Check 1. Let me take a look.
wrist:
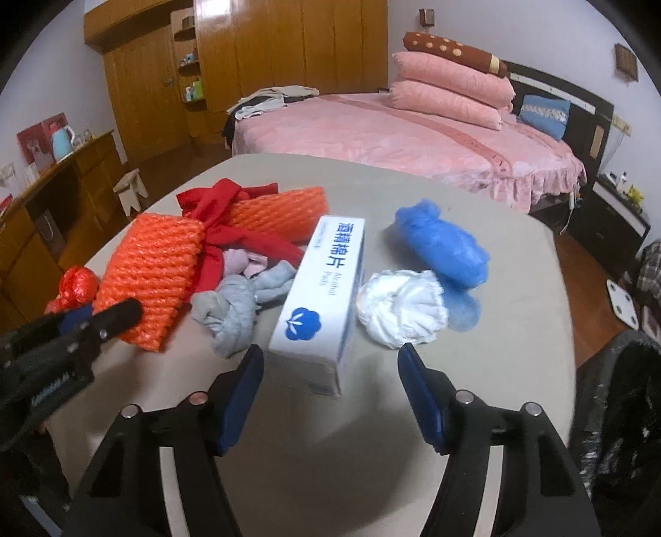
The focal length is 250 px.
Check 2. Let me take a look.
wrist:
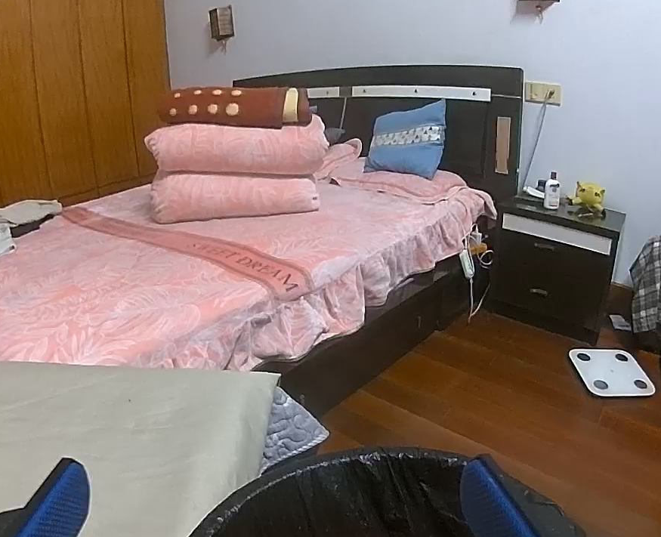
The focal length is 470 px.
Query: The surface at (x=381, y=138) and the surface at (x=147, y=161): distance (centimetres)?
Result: 222.5 cm
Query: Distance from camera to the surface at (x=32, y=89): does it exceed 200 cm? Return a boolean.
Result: true
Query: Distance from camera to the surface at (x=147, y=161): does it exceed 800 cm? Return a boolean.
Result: false
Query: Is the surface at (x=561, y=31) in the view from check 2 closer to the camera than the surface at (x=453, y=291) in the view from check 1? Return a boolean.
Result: false
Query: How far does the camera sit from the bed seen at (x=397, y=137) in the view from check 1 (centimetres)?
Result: 64.8 cm
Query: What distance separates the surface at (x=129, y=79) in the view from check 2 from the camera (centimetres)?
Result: 324.4 cm
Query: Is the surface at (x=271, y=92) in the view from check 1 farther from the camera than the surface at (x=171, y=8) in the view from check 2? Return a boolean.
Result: false
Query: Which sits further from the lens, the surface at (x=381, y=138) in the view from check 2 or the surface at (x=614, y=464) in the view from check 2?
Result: the surface at (x=381, y=138) in the view from check 2
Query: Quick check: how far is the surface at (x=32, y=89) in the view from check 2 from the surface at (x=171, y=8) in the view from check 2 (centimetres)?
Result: 132.9 cm
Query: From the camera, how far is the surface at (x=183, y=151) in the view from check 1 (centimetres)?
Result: 252.6 cm
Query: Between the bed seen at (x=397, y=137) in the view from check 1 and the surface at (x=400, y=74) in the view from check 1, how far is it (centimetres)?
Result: 69.3 cm
